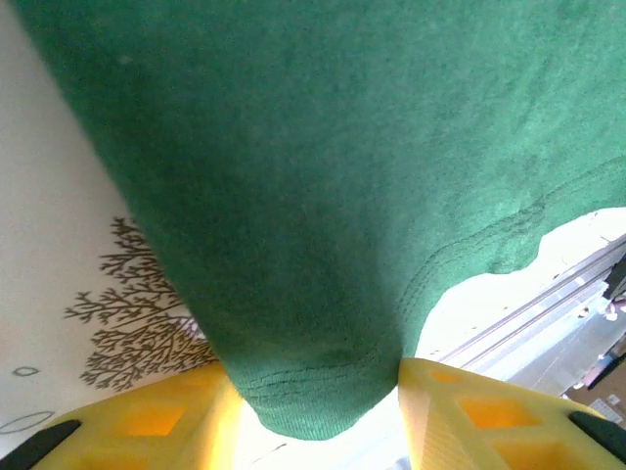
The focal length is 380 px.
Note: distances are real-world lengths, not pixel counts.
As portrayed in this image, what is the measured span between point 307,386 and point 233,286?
3.3 cm

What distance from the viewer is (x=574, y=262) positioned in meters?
0.21

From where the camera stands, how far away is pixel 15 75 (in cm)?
4.2

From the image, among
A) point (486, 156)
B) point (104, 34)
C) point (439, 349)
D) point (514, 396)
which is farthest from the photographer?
point (439, 349)

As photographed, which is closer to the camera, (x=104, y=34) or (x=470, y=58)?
(x=104, y=34)

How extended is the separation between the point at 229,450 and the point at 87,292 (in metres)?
0.04

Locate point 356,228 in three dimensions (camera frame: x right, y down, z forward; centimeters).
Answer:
(0.9, -0.2, 8.2)

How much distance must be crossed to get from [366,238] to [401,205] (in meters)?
0.01

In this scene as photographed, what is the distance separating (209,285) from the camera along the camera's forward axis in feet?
0.23

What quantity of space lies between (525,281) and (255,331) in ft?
0.48

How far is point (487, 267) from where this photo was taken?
12.9cm

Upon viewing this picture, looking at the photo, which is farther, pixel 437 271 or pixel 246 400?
pixel 437 271

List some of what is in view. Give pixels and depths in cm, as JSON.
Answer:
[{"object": "green hem", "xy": [323, 196], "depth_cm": 7.2}]

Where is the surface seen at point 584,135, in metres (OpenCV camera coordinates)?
(0.083, -0.031, 0.116)

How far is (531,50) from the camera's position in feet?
0.27

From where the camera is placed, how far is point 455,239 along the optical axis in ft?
0.36

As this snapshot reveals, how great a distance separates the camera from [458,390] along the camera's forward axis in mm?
72

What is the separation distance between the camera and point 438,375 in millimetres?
79
